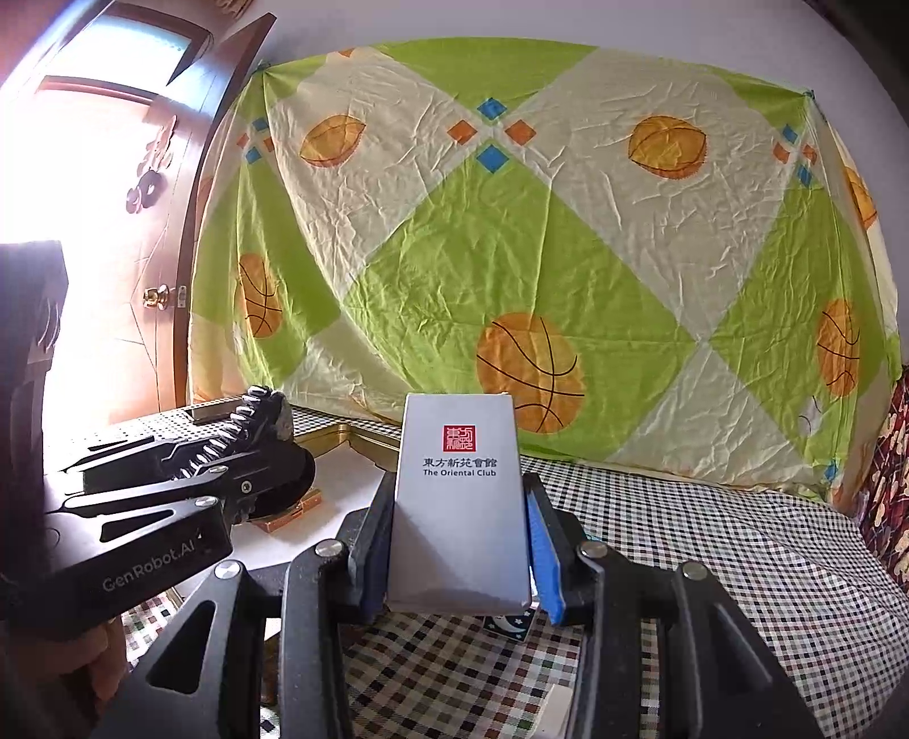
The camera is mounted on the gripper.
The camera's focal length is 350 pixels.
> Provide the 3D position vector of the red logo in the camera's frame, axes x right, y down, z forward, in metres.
[-0.001, 0.016, 0.118]
